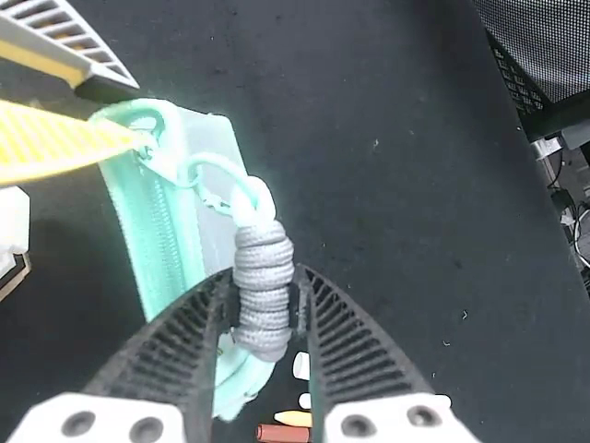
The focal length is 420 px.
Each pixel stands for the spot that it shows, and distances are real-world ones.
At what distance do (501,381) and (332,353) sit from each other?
398 mm

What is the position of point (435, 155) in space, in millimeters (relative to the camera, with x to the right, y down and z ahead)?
(152, -62, 438)

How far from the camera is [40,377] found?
0.948 feet

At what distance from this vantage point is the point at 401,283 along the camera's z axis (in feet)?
1.30

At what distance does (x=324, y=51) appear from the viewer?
41.7cm

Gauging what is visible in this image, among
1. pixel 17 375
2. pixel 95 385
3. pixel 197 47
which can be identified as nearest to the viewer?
pixel 95 385

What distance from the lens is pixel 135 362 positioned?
8.6cm

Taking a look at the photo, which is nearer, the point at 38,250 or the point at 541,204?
the point at 38,250

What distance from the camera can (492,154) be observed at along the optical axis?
0.47 m

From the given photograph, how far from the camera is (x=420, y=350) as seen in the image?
0.39 metres

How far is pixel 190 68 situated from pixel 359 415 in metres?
0.35

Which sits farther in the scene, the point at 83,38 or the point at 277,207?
the point at 277,207

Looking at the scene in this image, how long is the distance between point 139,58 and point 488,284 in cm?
39.3

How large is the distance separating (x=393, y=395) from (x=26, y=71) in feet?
1.18

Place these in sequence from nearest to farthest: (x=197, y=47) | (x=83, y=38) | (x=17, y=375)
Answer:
(x=83, y=38)
(x=17, y=375)
(x=197, y=47)

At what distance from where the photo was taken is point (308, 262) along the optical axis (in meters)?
0.37

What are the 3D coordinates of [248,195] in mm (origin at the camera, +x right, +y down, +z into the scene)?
(-13, -6, 129)

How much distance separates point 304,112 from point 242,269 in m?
0.30

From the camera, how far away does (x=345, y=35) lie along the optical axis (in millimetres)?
428

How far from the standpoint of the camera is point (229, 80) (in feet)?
1.24

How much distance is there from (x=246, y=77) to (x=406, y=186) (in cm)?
18.7

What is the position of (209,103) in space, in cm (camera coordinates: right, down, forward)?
(-7.0, -9.7, 36.6)

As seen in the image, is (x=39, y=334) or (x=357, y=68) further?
(x=357, y=68)
